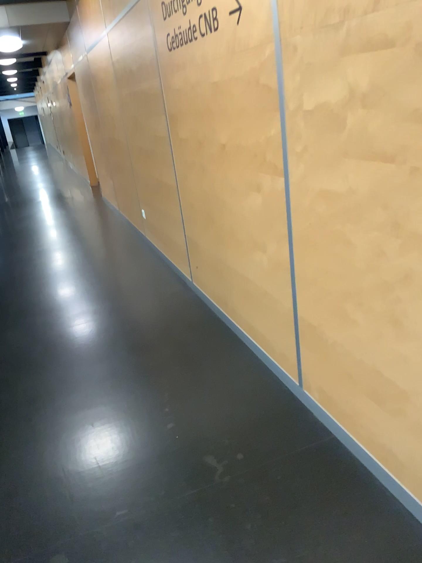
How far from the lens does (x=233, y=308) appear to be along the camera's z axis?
2900mm

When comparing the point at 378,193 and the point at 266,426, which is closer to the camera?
the point at 378,193

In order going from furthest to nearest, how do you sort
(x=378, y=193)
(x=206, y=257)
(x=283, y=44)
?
(x=206, y=257) > (x=283, y=44) > (x=378, y=193)

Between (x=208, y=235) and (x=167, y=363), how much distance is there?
839mm

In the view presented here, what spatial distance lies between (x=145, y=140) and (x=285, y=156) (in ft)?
7.93

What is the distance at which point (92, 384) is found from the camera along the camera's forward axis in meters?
2.60

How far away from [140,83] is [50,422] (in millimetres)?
2616

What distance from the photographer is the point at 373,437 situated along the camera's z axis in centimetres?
171

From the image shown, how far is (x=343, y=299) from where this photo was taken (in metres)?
1.69

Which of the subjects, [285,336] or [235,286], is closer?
[285,336]

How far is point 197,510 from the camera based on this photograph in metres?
1.72

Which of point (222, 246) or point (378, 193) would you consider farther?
point (222, 246)

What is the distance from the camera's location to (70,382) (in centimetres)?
264

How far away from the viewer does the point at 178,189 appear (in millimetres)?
3383

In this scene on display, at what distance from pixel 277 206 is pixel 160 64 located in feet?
5.35

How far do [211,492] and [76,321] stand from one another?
6.43 ft

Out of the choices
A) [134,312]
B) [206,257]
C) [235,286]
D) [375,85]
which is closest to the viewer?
[375,85]

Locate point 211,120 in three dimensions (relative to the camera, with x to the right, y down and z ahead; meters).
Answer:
(0.01, -0.81, 2.46)

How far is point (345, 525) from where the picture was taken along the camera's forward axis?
5.20ft

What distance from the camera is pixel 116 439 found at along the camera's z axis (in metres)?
2.14

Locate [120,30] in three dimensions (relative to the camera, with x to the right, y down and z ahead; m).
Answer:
(-0.75, -2.06, 3.94)

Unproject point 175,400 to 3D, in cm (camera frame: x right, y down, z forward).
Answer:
(-17, 63, 238)

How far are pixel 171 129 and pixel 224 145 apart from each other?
36.7 inches
